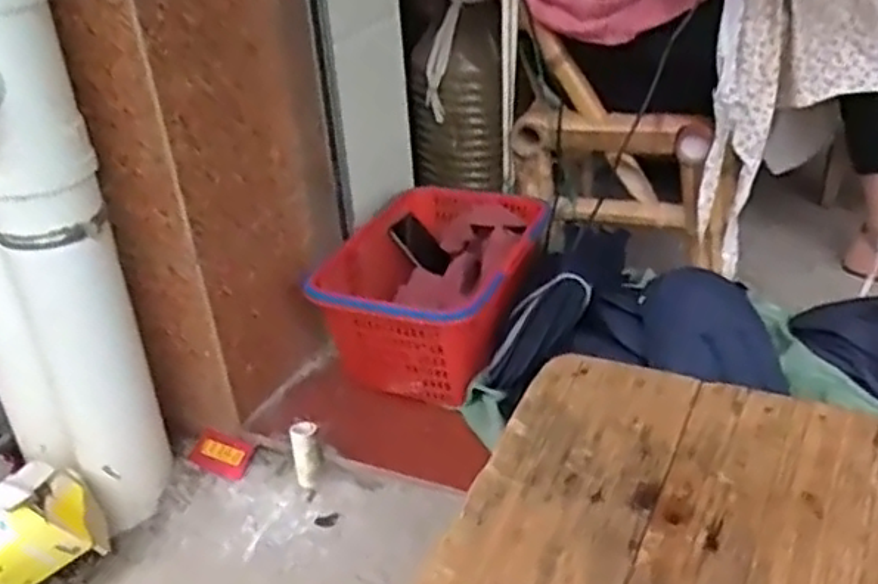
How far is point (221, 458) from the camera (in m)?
1.097
